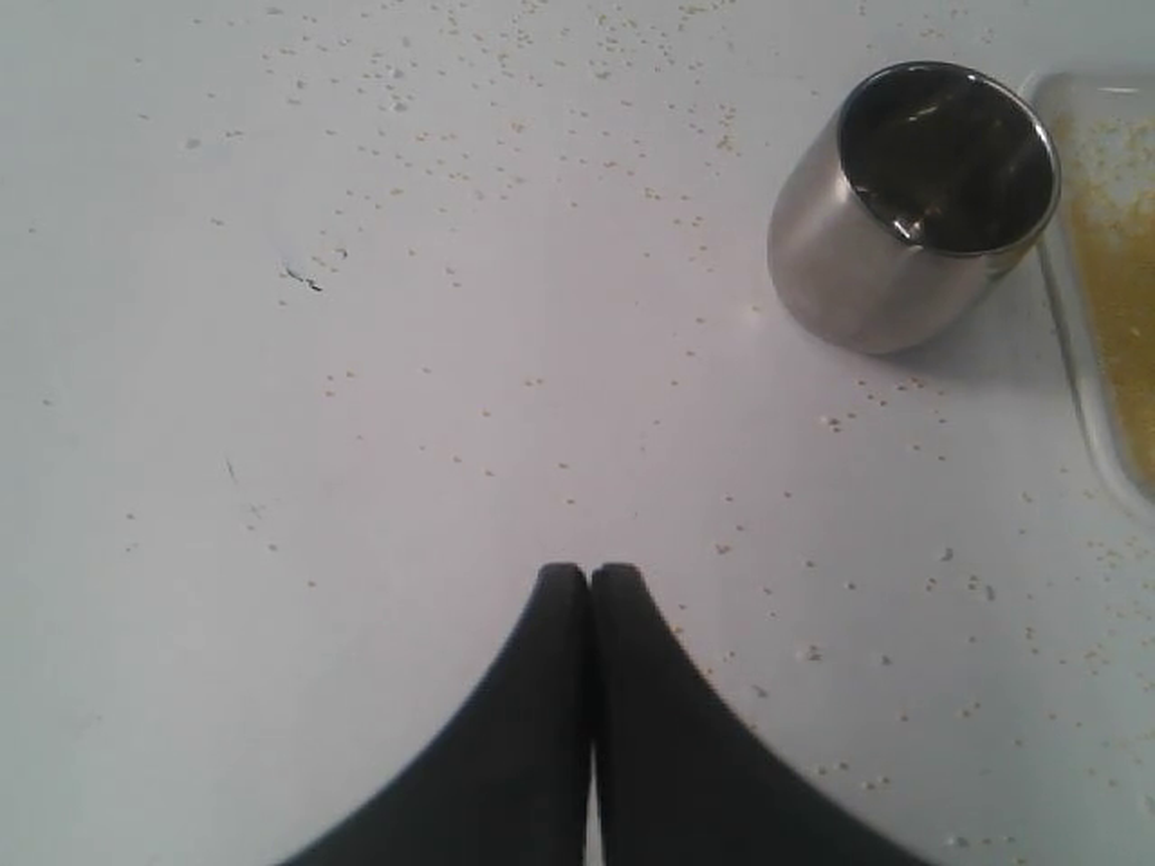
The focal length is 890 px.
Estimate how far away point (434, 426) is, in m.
0.285
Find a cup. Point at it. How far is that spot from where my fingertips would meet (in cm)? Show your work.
Where the fingertips would meet: pixel (587, 629), depth ≈ 12.0 cm
Cup: pixel (915, 202), depth ≈ 29.9 cm
Forward = object depth - fingertip depth = 29.9 - 12.0 = 17.9 cm
Right of the fingertips ≈ 11.2 cm
Down from the fingertips ≈ -9.6 cm
Distance = √(forward² + right² + down²) = √(17.9² + 11.2² + (-9.6)²) = 23.2 cm
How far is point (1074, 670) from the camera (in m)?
0.276
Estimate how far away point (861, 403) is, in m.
0.304
